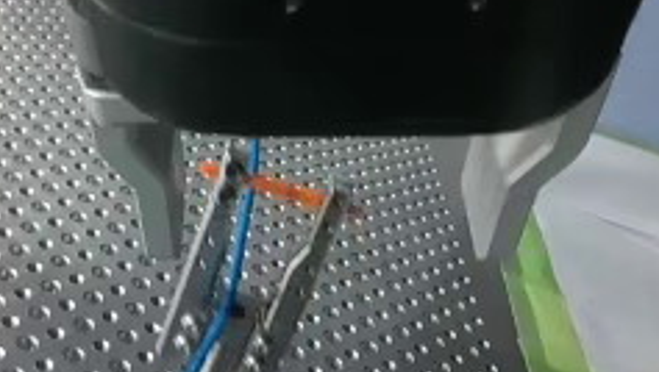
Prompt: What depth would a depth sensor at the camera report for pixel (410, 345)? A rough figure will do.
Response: 0.44 m

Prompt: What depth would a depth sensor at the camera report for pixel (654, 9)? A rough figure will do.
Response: 1.16 m

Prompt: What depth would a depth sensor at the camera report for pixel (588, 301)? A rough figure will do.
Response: 0.56 m

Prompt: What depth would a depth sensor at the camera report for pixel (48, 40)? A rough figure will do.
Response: 0.60 m

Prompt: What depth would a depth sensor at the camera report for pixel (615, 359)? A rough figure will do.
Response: 0.51 m

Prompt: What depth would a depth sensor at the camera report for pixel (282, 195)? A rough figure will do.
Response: 0.20 m

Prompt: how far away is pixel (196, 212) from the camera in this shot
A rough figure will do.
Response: 0.48 m

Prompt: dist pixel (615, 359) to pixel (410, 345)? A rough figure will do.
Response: 0.14 m

